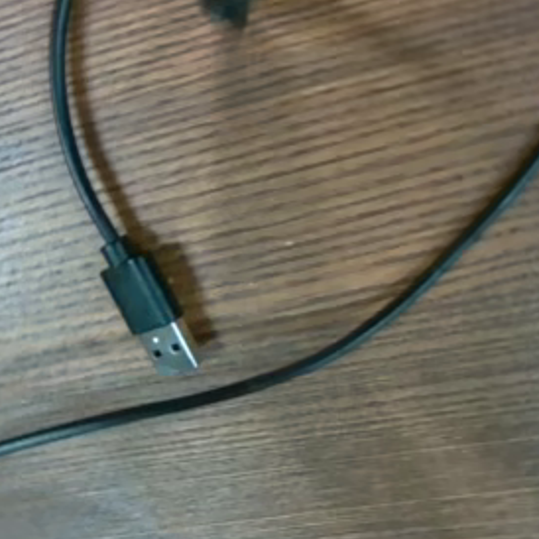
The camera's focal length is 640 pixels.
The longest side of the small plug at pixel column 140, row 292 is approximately three centimetres.
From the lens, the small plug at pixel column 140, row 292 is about fifteen centimetres away.
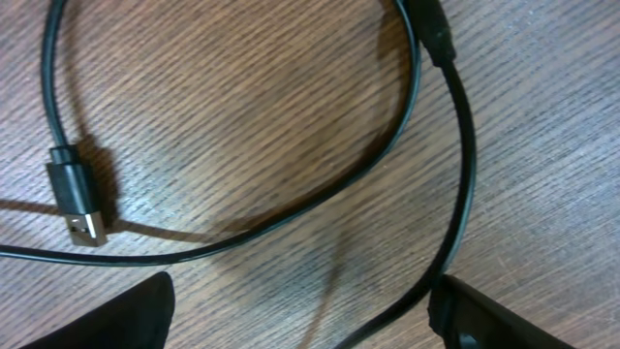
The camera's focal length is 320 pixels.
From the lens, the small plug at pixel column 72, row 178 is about ten centimetres away.
